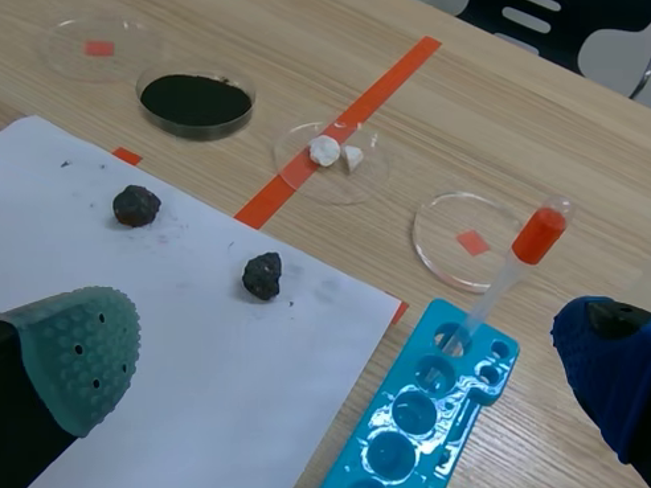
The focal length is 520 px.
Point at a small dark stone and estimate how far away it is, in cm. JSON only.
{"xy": [262, 270], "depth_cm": 30.6}
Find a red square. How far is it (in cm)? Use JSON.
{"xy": [471, 240], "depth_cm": 38.0}
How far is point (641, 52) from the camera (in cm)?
148.5
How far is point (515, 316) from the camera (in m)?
0.351
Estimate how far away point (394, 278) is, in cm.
34.7
